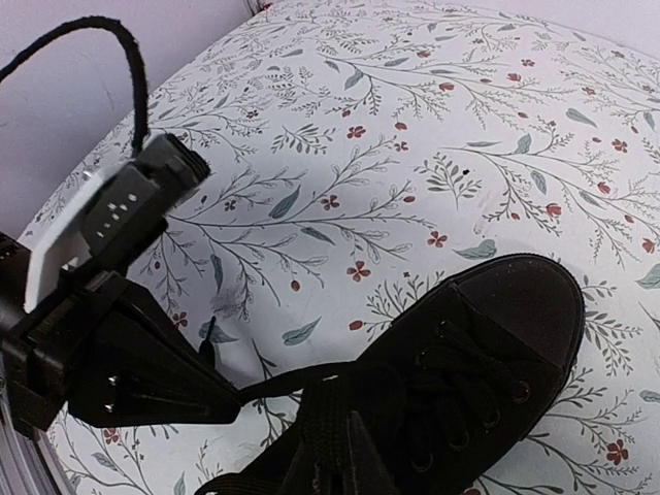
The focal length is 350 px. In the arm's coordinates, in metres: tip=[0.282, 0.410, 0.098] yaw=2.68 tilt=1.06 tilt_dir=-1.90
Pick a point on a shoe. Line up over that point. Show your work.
Shoe: at (464, 373)
Going straight down, the gripper lands at: (376, 438)
Gap right in the image ≈ 0.044 m
Gap up in the image ≈ 0.020 m
Image right, in the arm's axes = (cos(yaw), sin(yaw)) = (cos(2.68), sin(2.68)) = (-0.895, 0.445)
Image up, in the arm's axes = (-sin(yaw), cos(yaw)) = (-0.445, -0.895)
Move = gap right × image right + gap up × image up = 0.044 × (-0.895, 0.445) + 0.020 × (-0.445, -0.895) = (-0.048, 0.002) m
Target = tip + move = (0.282, 0.410) + (-0.048, 0.002) = (0.234, 0.412) m
Distance to move = √((-0.048)² + 0.002²) = 0.048 m
Lined up to begin with (within 0.02 m)? 0.048 ≥ 0.02, so no
